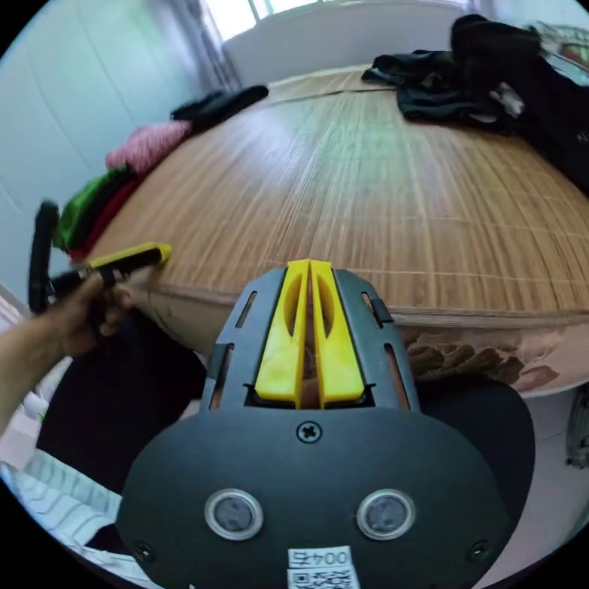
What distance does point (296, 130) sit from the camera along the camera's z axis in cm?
42.3

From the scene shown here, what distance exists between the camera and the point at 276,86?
99.0cm

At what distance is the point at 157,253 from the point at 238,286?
0.570 feet

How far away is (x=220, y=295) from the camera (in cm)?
24.0

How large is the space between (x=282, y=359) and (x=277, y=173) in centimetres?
35.5

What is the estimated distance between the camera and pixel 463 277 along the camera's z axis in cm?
15.3

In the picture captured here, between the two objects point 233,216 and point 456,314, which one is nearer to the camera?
point 456,314

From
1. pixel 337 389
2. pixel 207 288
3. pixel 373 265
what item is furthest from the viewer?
pixel 207 288

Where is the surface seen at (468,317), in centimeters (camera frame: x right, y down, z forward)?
(14.3, 2.2, 13.7)

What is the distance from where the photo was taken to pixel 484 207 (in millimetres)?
175

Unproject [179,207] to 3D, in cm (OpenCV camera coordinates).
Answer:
(-25.8, -18.5, 40.4)

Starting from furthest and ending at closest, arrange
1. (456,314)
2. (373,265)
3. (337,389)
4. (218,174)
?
(218,174), (373,265), (456,314), (337,389)

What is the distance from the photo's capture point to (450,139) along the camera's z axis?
0.840 feet

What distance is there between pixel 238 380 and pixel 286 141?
0.50 meters

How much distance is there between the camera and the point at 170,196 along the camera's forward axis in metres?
0.46

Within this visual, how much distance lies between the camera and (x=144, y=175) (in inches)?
28.89

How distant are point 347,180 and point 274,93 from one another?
1.08m

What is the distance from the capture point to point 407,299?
0.541ft

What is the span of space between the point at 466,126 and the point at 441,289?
17.88 inches

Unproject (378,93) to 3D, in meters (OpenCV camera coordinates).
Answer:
(0.264, -0.659, 0.456)

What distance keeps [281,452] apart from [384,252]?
0.639ft

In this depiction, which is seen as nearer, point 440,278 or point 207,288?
point 440,278
